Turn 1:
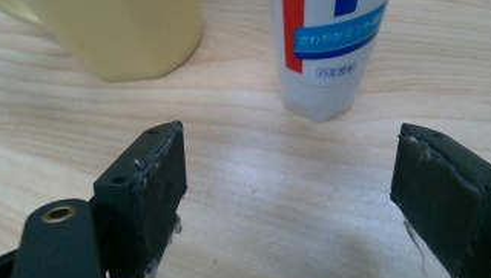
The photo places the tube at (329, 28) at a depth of 11 cm.
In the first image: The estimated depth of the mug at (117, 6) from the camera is 13 cm.
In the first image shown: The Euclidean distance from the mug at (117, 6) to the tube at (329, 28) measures 8 cm.
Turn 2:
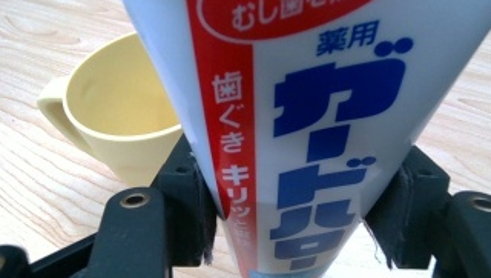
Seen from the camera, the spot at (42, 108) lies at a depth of 18 cm.
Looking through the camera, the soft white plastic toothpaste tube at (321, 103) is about 5 cm away.
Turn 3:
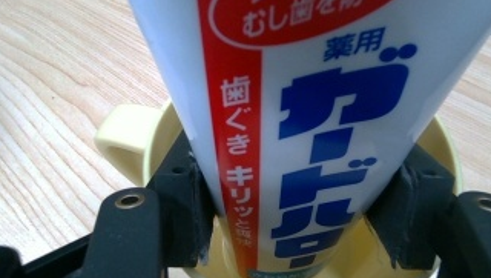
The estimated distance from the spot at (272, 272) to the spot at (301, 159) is 6 cm.
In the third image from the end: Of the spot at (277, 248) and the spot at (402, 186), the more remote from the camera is the spot at (277, 248).
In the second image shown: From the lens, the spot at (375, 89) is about 5 cm away.
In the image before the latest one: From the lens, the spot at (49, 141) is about 29 cm away.
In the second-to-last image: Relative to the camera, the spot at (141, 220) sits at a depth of 7 cm.
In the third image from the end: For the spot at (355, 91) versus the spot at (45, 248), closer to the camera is the spot at (45, 248).
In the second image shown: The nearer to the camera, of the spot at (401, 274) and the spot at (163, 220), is the spot at (163, 220).
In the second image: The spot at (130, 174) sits 17 cm from the camera.
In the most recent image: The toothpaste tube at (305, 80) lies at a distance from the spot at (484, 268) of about 4 cm.
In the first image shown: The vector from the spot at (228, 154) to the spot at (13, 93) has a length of 13 cm.
